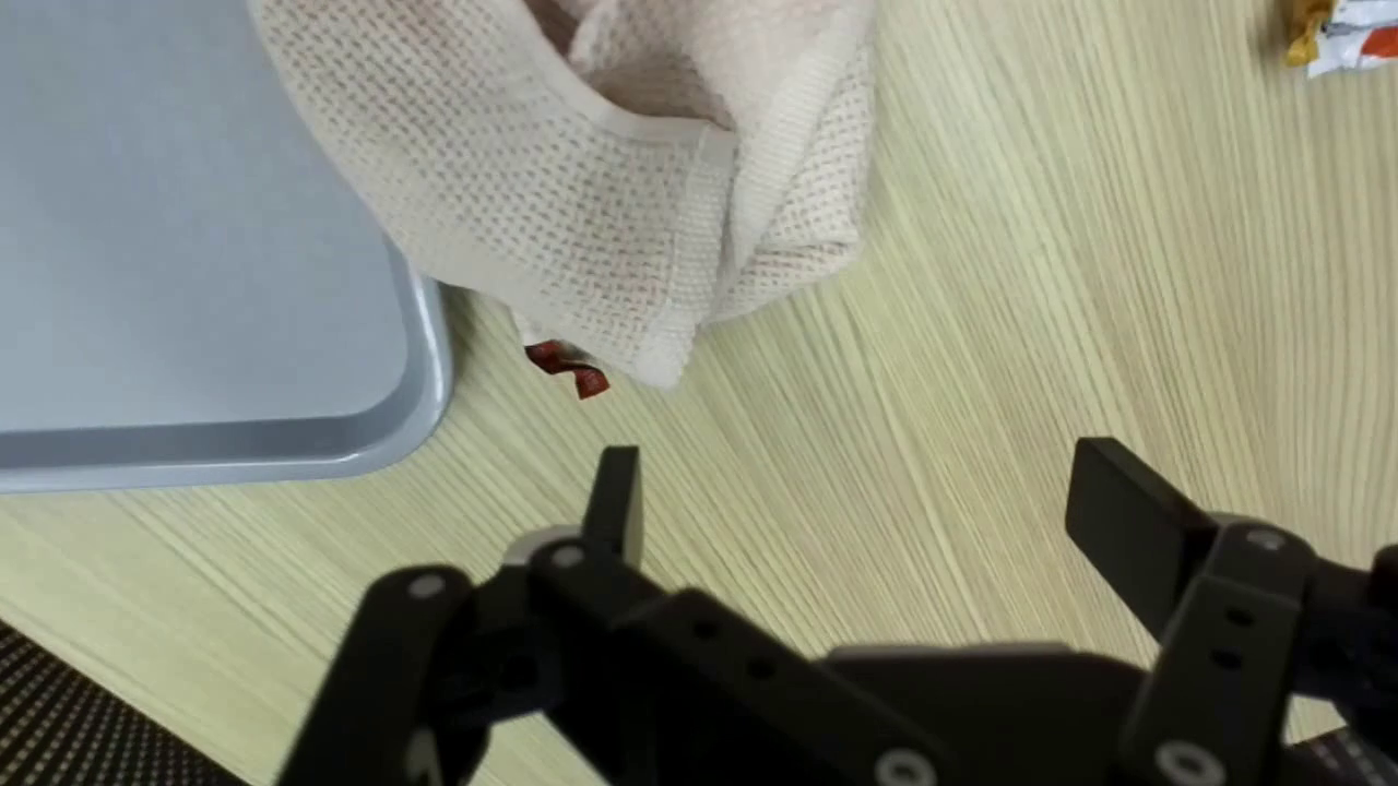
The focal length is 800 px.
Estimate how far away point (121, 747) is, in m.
0.659
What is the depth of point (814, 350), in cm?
32.8
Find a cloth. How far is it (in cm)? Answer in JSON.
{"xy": [599, 151], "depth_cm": 22.0}
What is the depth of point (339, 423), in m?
0.324
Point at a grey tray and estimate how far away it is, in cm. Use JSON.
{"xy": [225, 353], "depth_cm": 30.8}
